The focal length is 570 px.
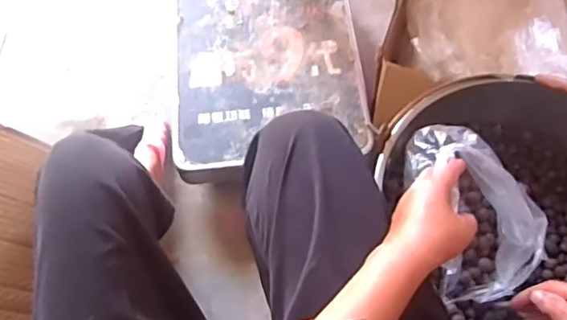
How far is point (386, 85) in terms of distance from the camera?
2.696 ft

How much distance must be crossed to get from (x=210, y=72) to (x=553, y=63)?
0.517 meters

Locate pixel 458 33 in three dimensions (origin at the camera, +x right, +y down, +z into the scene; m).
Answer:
(0.252, -0.182, 0.817)

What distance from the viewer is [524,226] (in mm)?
573

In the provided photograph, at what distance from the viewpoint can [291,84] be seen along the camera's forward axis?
3.056 ft

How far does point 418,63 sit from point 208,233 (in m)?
0.424

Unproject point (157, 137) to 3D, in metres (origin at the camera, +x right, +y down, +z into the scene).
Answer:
(-0.210, -0.038, 0.947)

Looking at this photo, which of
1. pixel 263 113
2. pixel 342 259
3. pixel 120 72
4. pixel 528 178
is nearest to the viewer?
pixel 342 259

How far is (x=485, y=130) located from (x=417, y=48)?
0.477 ft

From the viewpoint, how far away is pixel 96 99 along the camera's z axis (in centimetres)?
105.6

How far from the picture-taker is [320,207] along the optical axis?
0.505m

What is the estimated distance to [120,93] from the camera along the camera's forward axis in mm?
1065

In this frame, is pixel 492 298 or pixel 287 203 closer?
pixel 287 203

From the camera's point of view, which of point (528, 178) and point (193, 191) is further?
point (193, 191)

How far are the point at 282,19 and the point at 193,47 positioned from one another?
16.2 centimetres

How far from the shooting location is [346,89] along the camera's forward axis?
923 millimetres

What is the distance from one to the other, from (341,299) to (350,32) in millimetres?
642

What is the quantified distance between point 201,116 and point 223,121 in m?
0.038

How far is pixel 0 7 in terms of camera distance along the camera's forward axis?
1.326 m

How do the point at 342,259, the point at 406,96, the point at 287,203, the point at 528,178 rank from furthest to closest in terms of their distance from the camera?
the point at 406,96
the point at 528,178
the point at 287,203
the point at 342,259

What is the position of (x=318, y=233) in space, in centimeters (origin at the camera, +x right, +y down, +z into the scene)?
(3.0, 6.4, 49.3)

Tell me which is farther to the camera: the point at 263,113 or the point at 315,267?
the point at 263,113

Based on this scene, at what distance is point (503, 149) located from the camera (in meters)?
0.755
